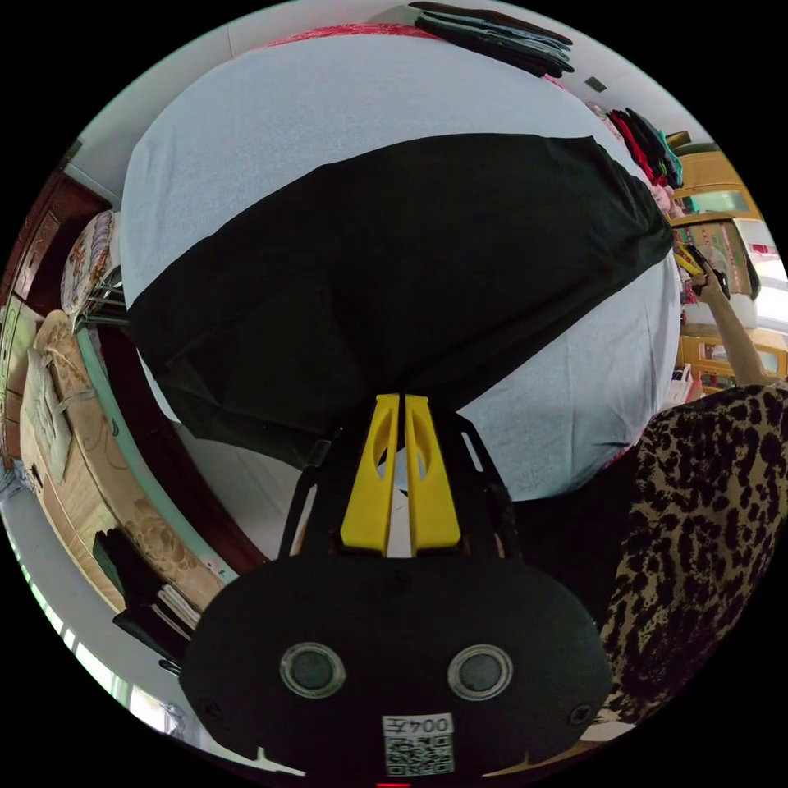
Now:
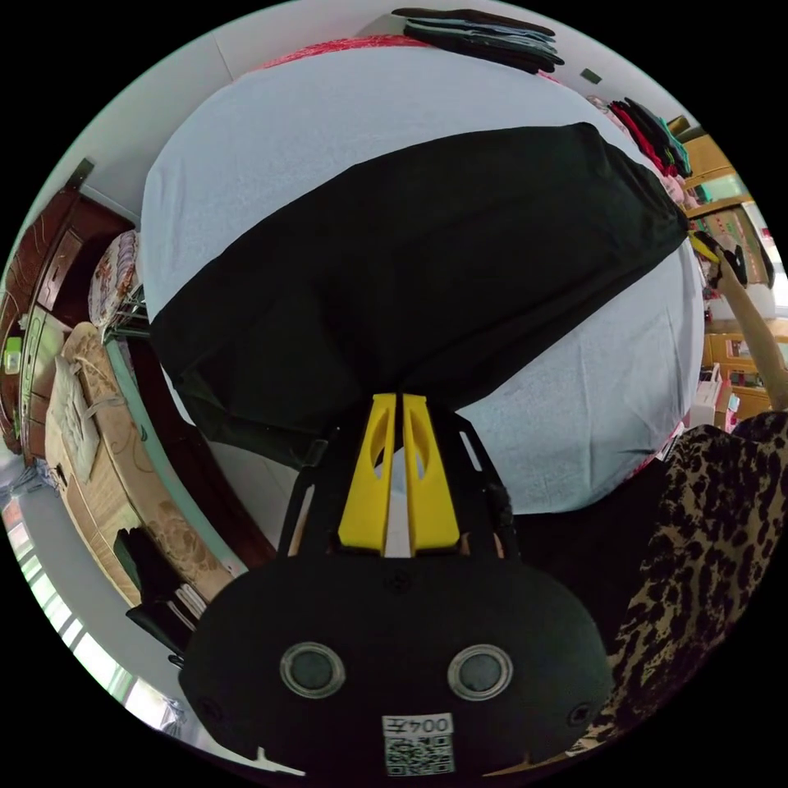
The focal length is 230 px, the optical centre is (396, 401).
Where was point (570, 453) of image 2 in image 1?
[555, 446]
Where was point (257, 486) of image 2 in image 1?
[232, 479]
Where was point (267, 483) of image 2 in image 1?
[242, 477]
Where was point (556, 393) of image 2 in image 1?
[545, 391]
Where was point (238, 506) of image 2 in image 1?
[213, 500]
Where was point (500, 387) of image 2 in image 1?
[495, 385]
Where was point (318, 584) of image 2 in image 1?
on the gripper
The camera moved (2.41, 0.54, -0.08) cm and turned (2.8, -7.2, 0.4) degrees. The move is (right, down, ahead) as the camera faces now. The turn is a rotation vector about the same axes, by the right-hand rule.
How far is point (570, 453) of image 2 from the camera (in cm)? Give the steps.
Same point in image 1: (555, 446)
Lens distortion: too large to triangulate
Depth by eye ≈ 19.3 cm
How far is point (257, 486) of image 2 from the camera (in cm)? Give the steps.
Same point in image 1: (232, 479)
Lens distortion: too large to triangulate
Depth by eye ≈ 96.5 cm
